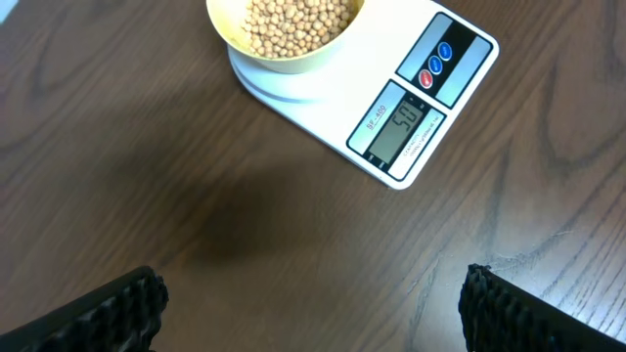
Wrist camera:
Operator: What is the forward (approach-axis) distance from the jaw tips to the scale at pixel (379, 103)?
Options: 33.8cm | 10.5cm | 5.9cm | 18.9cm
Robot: 18.9cm
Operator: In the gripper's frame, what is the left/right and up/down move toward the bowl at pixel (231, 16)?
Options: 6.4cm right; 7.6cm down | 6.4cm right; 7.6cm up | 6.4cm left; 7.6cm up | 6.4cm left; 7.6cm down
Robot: 6.4cm left; 7.6cm up
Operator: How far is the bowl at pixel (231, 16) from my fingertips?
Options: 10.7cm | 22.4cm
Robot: 22.4cm
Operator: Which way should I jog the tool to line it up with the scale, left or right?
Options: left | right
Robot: right
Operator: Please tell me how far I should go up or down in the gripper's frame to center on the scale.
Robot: 1.2cm up
